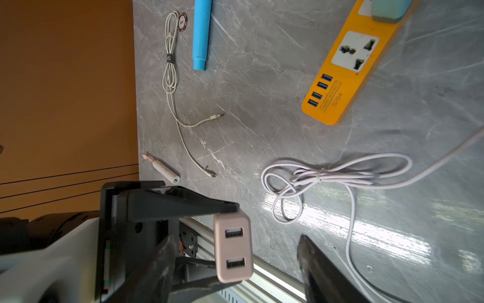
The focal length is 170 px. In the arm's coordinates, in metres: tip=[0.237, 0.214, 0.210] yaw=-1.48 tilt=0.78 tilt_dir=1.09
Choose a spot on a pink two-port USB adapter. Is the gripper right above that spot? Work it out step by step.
Pink two-port USB adapter: at (233, 246)
Going straight down, the gripper lands at: (321, 180)
Error right in the picture ≈ -0.016 m
Error up in the picture ≈ -0.016 m
Picture right, in the arm's axes = (cos(yaw), sin(yaw)) = (cos(-1.48), sin(-1.48)) = (0.091, -0.996)
Picture up, in the arm's axes = (-sin(yaw), cos(yaw)) = (0.996, 0.091)
Move = error right × picture right + error up × picture up = -0.016 × (0.091, -0.996) + (-0.016) × (0.996, 0.091) = (-0.017, 0.014) m
Target = tip + move = (0.237, 0.214) + (-0.017, 0.014) = (0.220, 0.228) m
Distance to move = √((-0.017)² + 0.014²) = 0.022 m
Lined up (within 0.02 m)? 0.022 ≥ 0.02, so no
